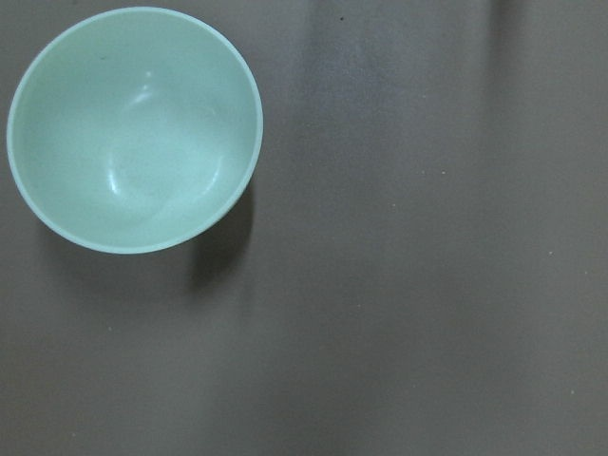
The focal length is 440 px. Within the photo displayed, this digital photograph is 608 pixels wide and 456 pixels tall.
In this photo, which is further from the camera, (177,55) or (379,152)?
(379,152)

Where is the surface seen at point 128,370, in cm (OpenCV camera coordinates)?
(-10.7, 8.8, 26.7)

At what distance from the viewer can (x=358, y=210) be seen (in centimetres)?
28.0

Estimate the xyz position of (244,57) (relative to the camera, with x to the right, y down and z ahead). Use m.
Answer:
(-0.041, -0.114, 0.295)

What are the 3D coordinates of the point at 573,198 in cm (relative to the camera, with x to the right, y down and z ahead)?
(17.1, -1.8, 28.0)

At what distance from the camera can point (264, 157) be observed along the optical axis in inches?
11.24

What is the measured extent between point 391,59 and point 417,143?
0.061 metres

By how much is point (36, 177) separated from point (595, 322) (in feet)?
1.102

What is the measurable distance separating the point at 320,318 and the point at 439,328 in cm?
7.3

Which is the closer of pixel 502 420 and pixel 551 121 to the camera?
pixel 502 420

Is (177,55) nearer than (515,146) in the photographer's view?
Yes

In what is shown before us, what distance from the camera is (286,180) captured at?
28.3 centimetres

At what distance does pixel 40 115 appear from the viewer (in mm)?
244

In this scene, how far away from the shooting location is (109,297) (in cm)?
27.3

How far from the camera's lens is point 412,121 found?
28.8 cm

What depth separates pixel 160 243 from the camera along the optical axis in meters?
0.225

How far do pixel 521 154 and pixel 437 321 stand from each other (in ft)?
0.397

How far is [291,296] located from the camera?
27.2 cm

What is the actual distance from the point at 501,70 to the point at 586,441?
0.776 ft

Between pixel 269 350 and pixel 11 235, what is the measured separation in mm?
179

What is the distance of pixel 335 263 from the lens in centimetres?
27.5
